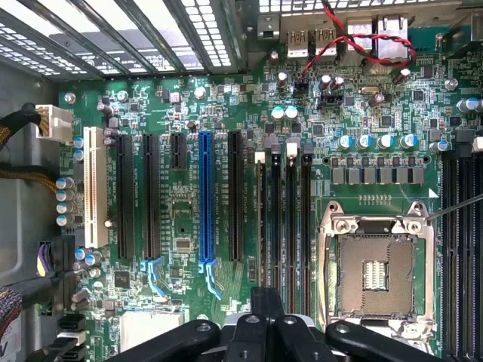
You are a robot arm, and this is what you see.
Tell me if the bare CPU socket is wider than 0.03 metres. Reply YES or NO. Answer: YES
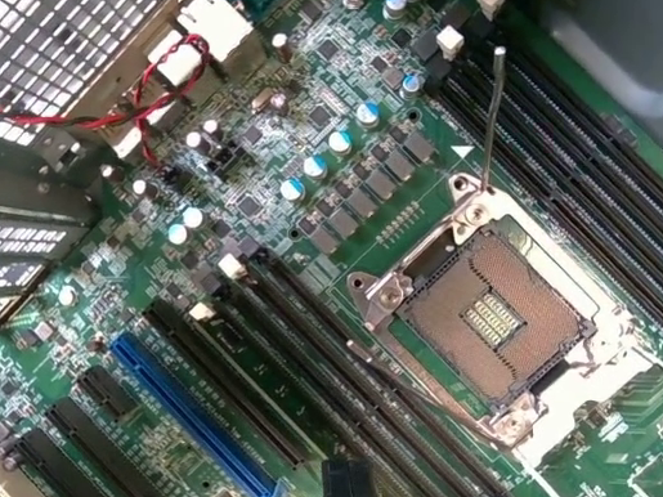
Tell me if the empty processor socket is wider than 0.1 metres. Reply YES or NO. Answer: NO
